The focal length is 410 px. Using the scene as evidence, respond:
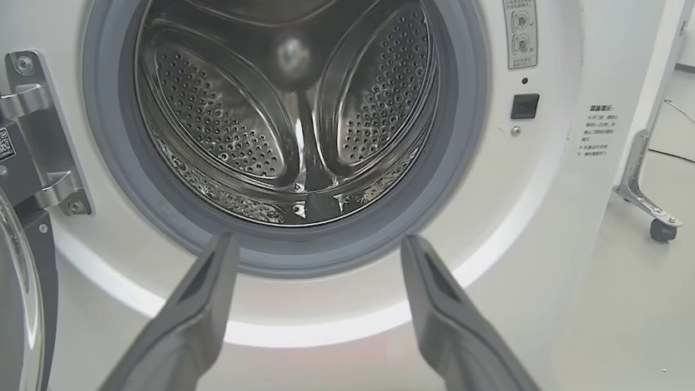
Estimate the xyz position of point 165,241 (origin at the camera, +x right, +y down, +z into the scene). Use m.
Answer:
(-0.182, 0.047, 0.395)

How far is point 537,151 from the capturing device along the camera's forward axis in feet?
1.221

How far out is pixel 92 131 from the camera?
34.0 cm

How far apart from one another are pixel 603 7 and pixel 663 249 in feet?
3.097

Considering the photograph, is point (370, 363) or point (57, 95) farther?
point (370, 363)

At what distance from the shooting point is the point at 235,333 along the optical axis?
431 mm

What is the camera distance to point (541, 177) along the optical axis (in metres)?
0.380

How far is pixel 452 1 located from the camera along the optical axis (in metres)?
0.314

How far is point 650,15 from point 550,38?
76mm

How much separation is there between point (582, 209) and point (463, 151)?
136 millimetres

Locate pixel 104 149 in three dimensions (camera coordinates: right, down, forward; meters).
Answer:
(-0.214, -0.041, 0.346)

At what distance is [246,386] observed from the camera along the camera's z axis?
1.508 ft

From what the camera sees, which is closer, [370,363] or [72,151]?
[72,151]

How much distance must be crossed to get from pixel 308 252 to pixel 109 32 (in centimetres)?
26.4

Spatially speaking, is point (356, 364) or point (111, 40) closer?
point (111, 40)

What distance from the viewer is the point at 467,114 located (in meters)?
0.359

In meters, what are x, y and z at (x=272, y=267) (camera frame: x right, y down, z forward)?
(-0.078, 0.076, 0.421)

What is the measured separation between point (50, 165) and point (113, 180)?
5.1 centimetres

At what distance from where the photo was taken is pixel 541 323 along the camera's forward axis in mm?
466

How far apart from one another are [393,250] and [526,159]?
152mm

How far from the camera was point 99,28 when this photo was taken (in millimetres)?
302
